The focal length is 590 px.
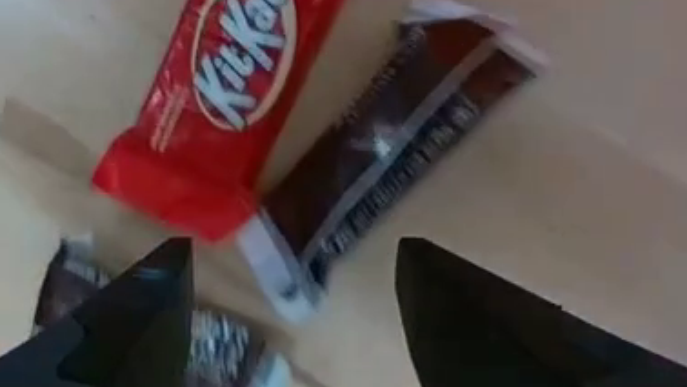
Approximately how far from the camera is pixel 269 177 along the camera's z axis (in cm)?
13.7

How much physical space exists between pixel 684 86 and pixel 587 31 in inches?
0.86

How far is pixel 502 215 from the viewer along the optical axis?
0.137 metres

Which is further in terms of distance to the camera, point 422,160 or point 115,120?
point 115,120

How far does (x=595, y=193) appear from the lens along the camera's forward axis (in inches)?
5.30

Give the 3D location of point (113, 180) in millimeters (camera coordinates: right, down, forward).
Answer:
(-54, -3, 133)

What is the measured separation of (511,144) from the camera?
0.439 ft

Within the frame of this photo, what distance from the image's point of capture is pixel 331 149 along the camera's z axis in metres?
0.126

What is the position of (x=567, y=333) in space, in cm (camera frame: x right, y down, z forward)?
(2.6, 1.7, 7.6)

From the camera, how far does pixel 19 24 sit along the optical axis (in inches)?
5.38

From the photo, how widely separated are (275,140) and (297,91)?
0.012m

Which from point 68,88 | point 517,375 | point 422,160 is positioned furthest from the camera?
point 68,88

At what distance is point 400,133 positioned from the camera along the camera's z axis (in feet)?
0.387

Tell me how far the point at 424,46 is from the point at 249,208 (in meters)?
0.052

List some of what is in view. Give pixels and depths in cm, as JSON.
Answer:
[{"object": "dark brown bar", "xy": [391, 135], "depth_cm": 11.9}, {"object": "red KitKat bar", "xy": [242, 53], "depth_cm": 12.5}]

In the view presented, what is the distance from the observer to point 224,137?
13.0 centimetres
